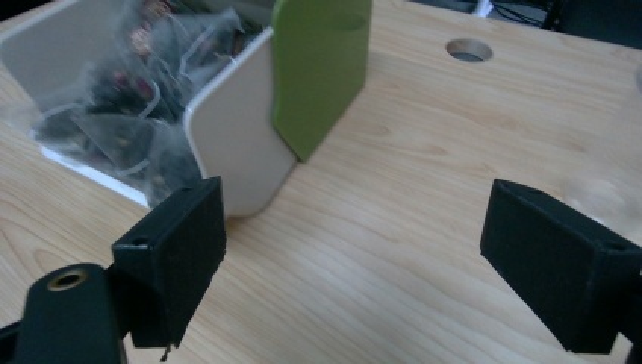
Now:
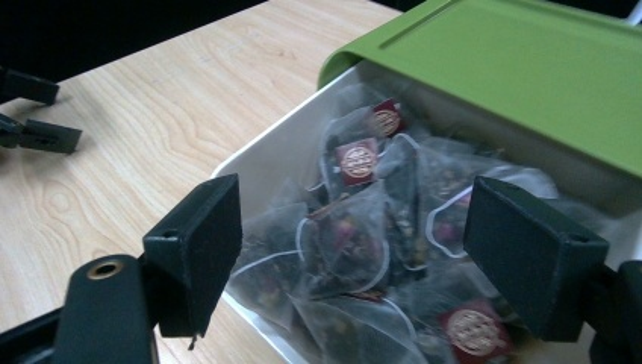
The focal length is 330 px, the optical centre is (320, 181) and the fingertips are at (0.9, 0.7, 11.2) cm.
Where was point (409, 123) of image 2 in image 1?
[180, 10]
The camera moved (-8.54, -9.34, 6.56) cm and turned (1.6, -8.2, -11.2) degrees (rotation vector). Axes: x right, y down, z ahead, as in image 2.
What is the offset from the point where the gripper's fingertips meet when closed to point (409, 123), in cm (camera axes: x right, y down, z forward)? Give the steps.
In image 1: (180, 10)
Lens distortion: small
Corrected for the turn = (180, 10) rotated by (-1.6, 8.2, 11.2) degrees = (266, 10)
Disparity in x = 266 - 409 = -143 px
Pixels from centre = 266 - 320 = -54 px
Depth = (focal length · move right - pixels from centre · move ahead) / disparity = (330 · (-8.54) - (-54) · 6.56) / (-143) = (-2818.2 - (-354.24)) / (-143) = -2463.96 / (-143) = 17.2 cm
Right of the camera = (x - centre x) · depth / focal length = (409 - 320) · 17.2 / 330 = 4.6 cm
Down from the camera = (y - centre y) · depth / focal length = (123 - 181) · 17.2 / 330 = -3.0 cm
From the fingertips = (right, down, depth) - fingertips = (4.6, -3.0, 17.2) - (0.9, 0.7, 11.2) = (3.7, -3.7, 6.0) cm
Is that point where the fingertips would close? no
